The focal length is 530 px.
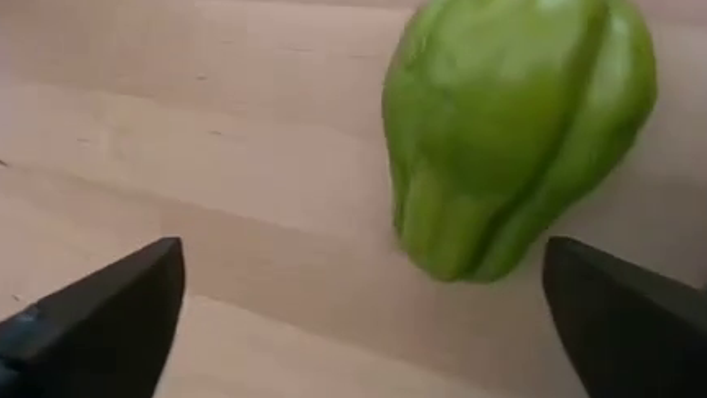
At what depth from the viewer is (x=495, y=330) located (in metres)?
0.221

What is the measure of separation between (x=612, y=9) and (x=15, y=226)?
1.140 feet

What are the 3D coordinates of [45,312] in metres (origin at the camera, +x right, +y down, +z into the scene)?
(-0.041, 0.015, 0.069)

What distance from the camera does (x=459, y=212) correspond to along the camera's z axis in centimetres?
16.3

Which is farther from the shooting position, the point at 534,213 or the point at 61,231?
the point at 61,231

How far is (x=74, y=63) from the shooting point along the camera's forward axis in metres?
0.274

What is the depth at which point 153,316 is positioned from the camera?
0.283 feet

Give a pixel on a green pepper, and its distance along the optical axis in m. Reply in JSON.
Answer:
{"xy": [522, 113], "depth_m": 0.139}

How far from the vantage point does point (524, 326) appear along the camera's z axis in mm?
215

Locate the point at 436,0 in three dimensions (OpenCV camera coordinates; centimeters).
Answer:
(2.4, -5.7, 15.3)

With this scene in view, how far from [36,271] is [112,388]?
0.308 m

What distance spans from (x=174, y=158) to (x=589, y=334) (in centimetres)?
21.5

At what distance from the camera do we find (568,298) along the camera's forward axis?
0.343 ft

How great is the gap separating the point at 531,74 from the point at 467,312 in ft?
0.383

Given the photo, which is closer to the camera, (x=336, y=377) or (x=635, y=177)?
(x=635, y=177)

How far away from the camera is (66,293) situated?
0.072m

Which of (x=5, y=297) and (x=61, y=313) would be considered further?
(x=5, y=297)

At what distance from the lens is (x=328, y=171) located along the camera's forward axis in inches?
9.09
